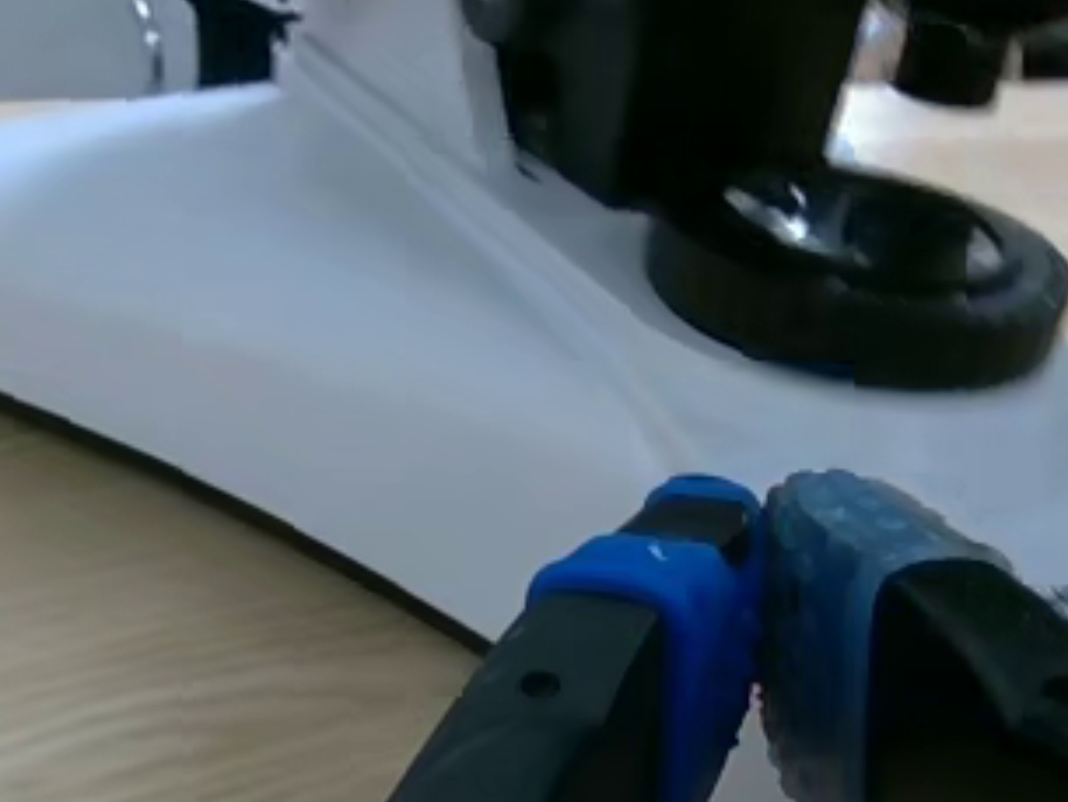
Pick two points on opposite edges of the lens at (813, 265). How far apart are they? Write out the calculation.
True span ~ 6.0 cm
Edge pixels: (651, 225), (1059, 326)
Span in pixels = sqrt((1059 - 651)**2 + (326 - 225)**2) = 420 px
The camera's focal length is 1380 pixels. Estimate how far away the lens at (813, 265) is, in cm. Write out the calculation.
Depth = focal length * true span / span in pixels = 1380 * 6.0 / 420 = 19.7 cm
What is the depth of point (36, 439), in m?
0.28
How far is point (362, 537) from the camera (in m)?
0.23
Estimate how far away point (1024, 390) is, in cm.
19.7
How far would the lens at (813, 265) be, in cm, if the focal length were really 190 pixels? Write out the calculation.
Depth = focal length * true span / span in pixels = 190 * 6.0 / 420 = 2.7 cm
